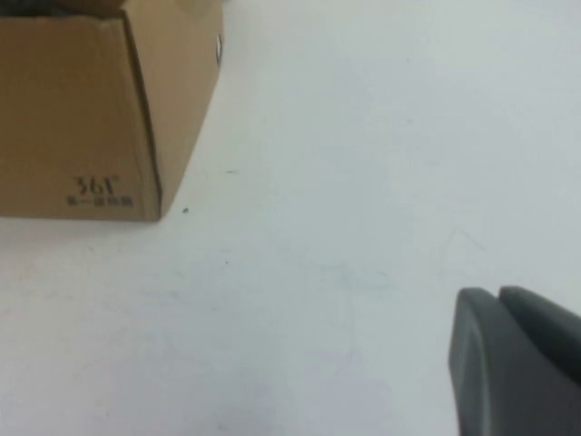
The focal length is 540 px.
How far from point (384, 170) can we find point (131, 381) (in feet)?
0.682

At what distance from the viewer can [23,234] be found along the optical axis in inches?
12.44

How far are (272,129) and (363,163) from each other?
0.076 m

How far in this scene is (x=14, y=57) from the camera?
0.252 metres

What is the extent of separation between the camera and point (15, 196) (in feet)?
1.033

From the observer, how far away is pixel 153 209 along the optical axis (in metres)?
0.317

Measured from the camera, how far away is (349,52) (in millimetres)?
497

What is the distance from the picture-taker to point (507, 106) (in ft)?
1.385

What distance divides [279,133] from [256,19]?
0.215m

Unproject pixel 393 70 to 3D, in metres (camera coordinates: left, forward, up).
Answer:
(-0.095, 0.470, 0.132)

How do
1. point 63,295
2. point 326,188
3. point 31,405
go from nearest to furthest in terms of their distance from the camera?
point 31,405 < point 63,295 < point 326,188

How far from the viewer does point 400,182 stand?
13.83 inches

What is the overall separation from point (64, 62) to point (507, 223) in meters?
0.253

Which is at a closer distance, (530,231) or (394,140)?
(530,231)

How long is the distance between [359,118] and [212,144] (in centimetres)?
11.3

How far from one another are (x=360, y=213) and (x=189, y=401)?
0.496ft

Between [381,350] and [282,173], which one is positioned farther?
[282,173]

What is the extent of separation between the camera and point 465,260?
0.299 meters

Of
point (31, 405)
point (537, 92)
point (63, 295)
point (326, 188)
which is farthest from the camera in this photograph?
point (537, 92)

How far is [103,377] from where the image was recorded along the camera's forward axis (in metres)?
0.245

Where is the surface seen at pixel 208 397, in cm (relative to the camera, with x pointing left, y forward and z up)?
(3.2, 23.7, -7.5)

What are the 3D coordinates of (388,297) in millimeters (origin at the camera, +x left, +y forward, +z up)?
(-54, 279, -37)

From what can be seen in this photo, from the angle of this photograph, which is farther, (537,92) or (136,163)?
(537,92)
